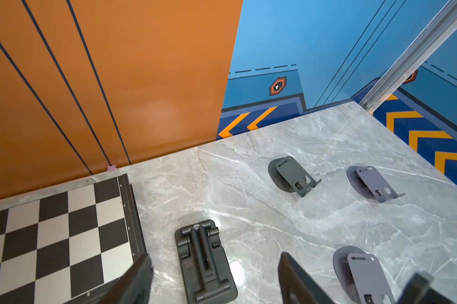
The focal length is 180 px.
the chessboard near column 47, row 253 left-right offset from the gripper axis: 216 millimetres to the left
the chessboard forward distance from tips along the gripper's pointing direction: 96 millimetres
